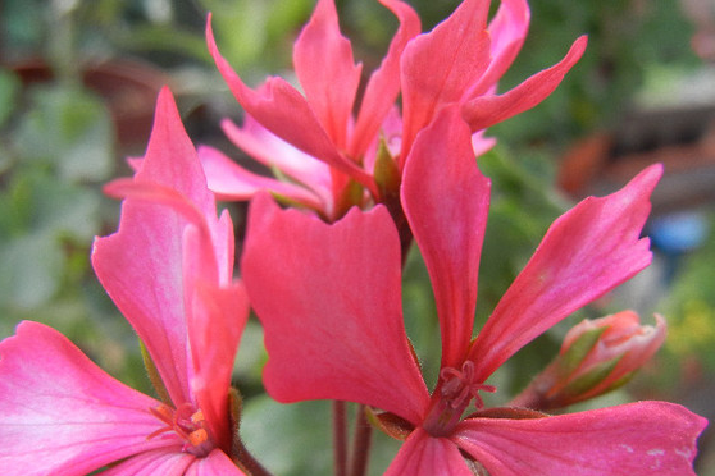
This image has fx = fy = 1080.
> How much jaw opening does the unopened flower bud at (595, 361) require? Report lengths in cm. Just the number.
0.6
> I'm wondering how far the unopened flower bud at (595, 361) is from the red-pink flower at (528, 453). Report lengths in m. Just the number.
0.016
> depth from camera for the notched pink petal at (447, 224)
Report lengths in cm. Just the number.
7.0
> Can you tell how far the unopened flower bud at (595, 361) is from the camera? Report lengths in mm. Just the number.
83
